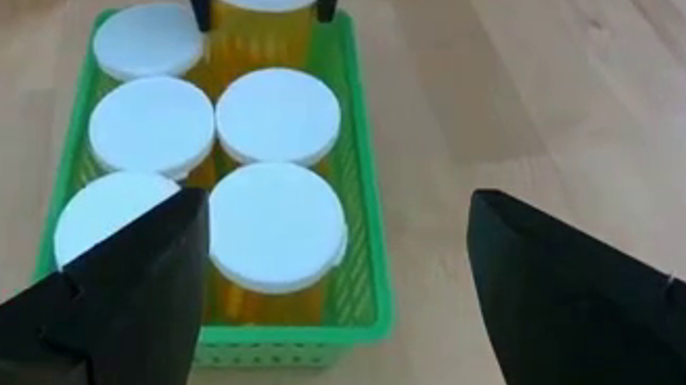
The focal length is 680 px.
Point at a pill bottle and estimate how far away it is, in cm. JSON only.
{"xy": [275, 208], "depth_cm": 21.8}
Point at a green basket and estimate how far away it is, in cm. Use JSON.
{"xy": [233, 346], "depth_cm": 21.1}
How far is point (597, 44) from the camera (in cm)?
37.2
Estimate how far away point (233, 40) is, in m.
0.268
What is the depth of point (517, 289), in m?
0.085
